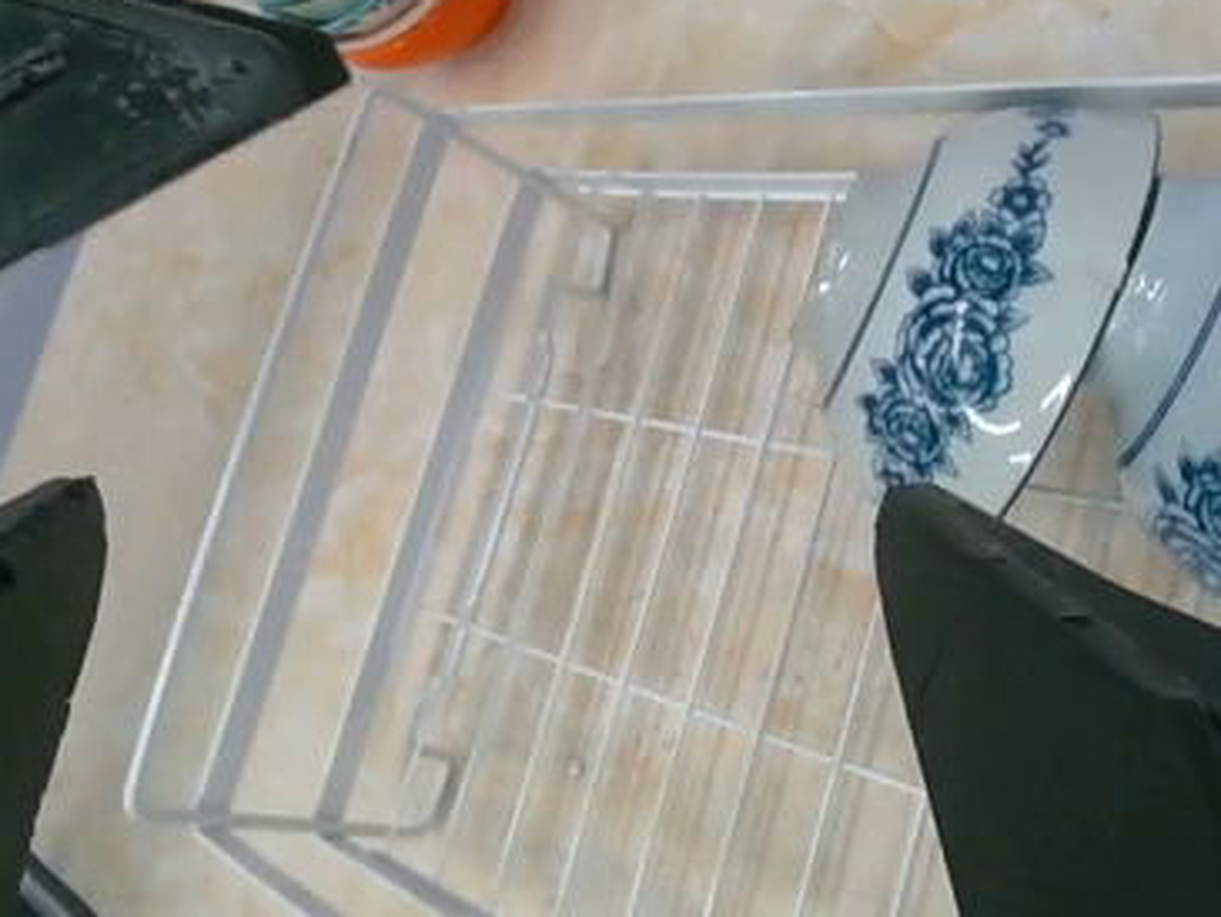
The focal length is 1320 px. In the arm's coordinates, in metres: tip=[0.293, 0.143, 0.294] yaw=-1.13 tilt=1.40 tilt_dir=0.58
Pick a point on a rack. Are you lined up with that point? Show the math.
Rack: at (530, 684)
Where the gripper would land if lowered vertically: (1200, 768)
Offset right in the picture ~ -0.230 m
Offset up in the picture ~ 0.053 m
Picture right, in the arm's axes = (cos(yaw), sin(yaw)) = (cos(-1.13), sin(-1.13)) = (0.427, -0.904)
Picture up, in the arm's axes = (-sin(yaw), cos(yaw)) = (0.904, 0.427)
Move = offset right * picture right + offset up * picture up = -0.230 * (0.427, -0.904) + 0.053 * (0.904, 0.427) = (-0.050, 0.231) m
New position = tip + move = (0.293, 0.143) + (-0.050, 0.231) = (0.243, 0.374) m
Length of the move = sqrt((-0.050)**2 + 0.231**2) = 0.236 m
Lined up (within 0.02 m)? 0.236 >= 0.02, so no
